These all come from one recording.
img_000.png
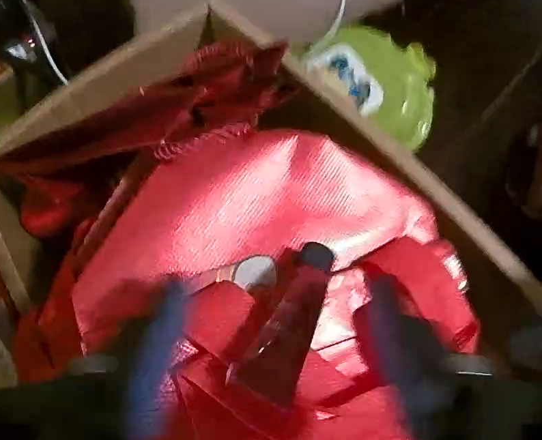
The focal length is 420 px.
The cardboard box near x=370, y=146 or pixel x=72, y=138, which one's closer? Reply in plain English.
Pixel x=72, y=138.
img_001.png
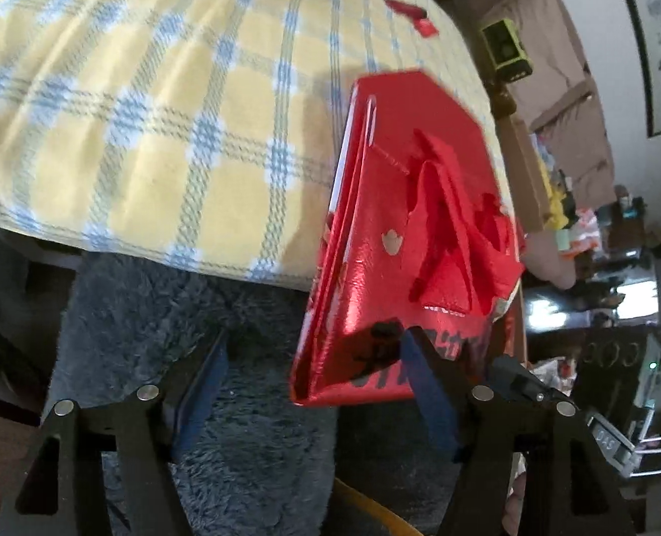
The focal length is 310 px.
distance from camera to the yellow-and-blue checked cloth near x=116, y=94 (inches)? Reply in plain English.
Roughly 2.8 in from the viewpoint.
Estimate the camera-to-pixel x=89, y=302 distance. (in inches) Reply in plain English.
Estimated at 4.6 in.
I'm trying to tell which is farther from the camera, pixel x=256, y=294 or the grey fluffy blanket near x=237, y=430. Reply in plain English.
Pixel x=256, y=294 is the farther one.
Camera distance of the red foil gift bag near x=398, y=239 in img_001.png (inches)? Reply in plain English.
Around 4.9 in.
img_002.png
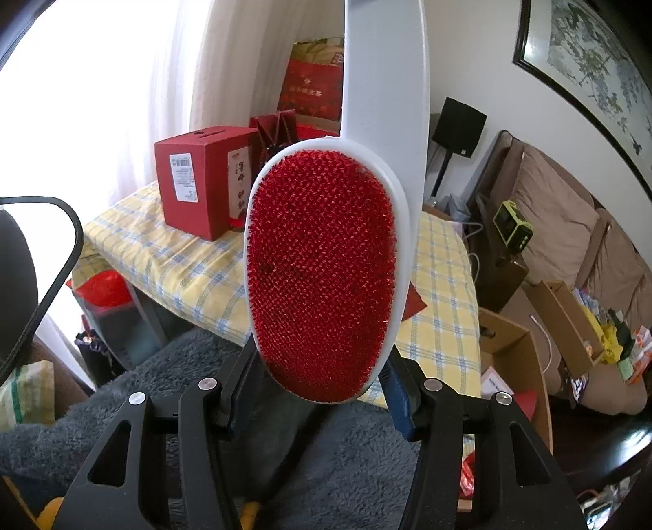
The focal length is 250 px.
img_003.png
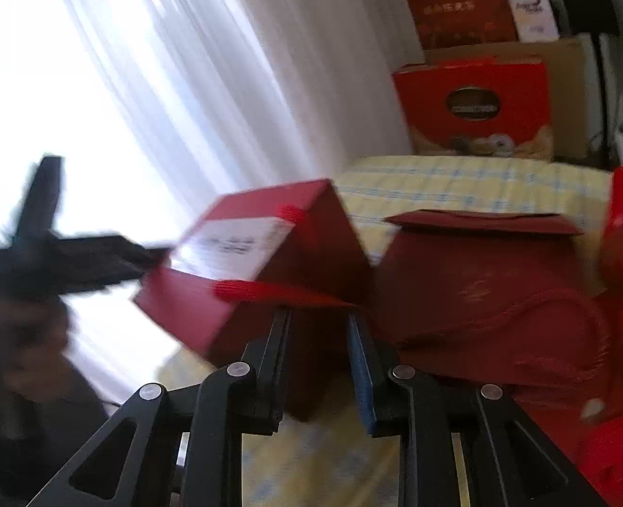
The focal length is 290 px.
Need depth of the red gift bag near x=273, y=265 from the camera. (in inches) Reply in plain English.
5.2 in or so.
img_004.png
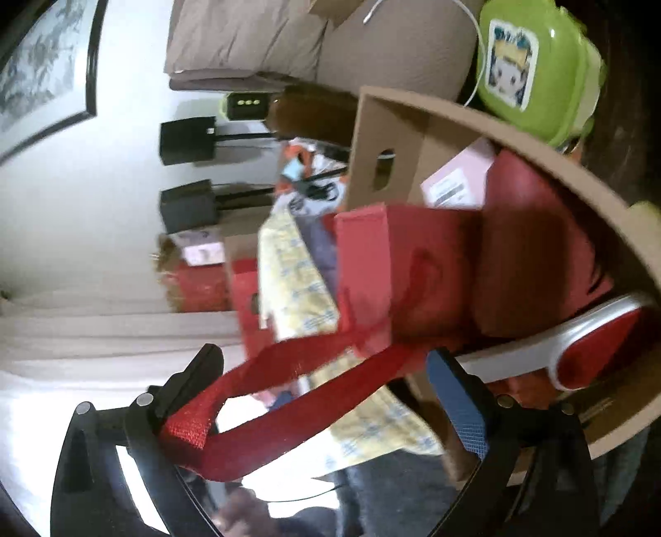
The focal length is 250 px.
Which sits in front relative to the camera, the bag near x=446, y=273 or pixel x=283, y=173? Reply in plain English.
Going with the bag near x=446, y=273.
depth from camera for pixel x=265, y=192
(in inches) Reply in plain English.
About 40.3 in.
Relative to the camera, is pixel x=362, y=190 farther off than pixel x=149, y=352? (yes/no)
No.
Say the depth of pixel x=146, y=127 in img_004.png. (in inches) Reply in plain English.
30.3 in.
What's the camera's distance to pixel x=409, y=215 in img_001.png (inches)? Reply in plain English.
The depth is 5.1 in.
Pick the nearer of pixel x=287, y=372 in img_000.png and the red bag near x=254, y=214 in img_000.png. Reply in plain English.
Pixel x=287, y=372 in img_000.png, I think.
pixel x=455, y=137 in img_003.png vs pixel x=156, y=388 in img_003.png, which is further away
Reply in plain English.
It's pixel x=455, y=137 in img_003.png.
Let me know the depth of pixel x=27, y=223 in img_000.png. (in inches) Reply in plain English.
Close to 10.2 in.
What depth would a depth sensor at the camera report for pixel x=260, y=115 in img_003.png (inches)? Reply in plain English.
Looks like 14.8 in.
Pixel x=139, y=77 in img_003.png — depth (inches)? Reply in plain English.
Roughly 11.9 in.
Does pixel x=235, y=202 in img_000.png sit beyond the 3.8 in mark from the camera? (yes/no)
Yes.
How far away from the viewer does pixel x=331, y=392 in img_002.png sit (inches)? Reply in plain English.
Around 3.7 in.
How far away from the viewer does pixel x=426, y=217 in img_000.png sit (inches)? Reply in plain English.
Roughly 7.0 in.
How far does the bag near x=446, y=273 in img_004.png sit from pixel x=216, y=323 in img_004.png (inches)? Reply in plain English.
Roughly 41.7 in.
